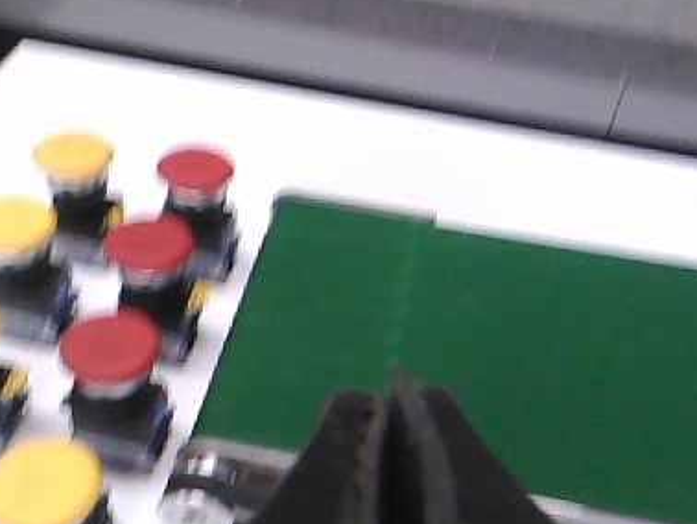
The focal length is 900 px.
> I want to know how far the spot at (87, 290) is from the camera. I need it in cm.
47.9 cm
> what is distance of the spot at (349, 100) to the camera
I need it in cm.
62.9 cm
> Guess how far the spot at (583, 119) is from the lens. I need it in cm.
60.6 cm
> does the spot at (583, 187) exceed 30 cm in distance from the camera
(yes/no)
yes
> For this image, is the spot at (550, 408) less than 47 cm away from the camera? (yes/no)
yes
